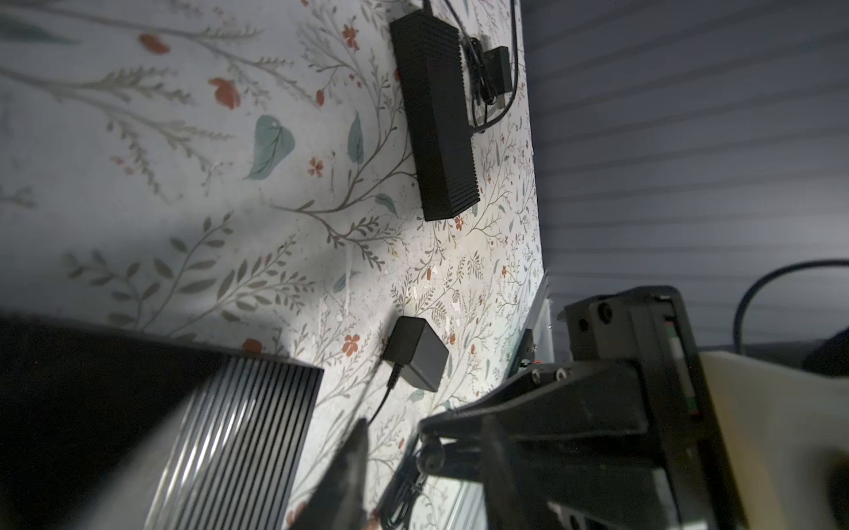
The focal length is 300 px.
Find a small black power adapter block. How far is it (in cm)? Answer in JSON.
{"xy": [416, 354], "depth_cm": 20.8}
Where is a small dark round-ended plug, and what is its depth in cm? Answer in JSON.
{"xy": [432, 453], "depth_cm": 10.8}
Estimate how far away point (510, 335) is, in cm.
47.9
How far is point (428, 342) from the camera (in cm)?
21.9
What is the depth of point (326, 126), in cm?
17.2
